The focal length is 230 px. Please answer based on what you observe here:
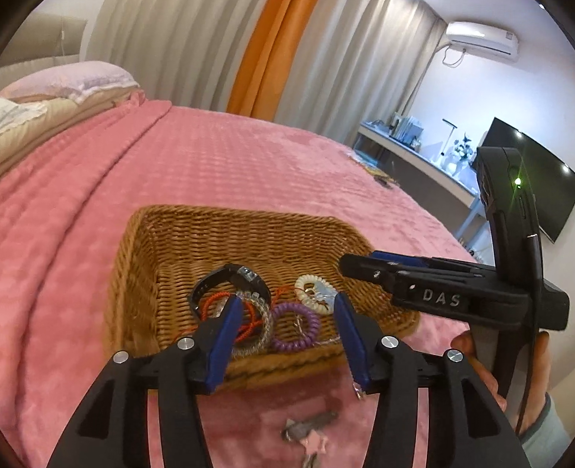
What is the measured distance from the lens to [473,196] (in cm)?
104.7

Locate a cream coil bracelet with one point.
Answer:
(313, 290)

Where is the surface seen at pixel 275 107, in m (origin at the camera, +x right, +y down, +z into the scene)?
(-0.101, -1.079, 1.755)

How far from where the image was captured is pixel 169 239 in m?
0.23

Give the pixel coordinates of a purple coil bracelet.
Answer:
(295, 327)

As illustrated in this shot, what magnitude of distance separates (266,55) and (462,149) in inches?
71.02

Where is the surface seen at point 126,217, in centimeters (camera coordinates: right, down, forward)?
(-22.5, -2.5, 26.3)

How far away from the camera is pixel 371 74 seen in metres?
1.72

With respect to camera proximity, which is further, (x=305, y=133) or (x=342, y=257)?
(x=305, y=133)

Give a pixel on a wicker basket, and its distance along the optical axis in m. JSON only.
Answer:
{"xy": [252, 226], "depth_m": 0.269}

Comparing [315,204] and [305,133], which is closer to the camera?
[315,204]

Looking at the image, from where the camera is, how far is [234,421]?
5.14 inches

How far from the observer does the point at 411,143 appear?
6.441 ft

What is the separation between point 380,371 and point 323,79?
2172 millimetres

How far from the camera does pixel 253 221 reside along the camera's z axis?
267mm

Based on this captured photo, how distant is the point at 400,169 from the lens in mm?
1969

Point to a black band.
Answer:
(229, 278)

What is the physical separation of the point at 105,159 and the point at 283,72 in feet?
5.68

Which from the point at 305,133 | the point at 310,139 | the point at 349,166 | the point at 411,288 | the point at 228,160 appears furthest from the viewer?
the point at 305,133

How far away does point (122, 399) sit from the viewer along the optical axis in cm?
4.4

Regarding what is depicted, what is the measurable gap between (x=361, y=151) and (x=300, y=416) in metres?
2.42
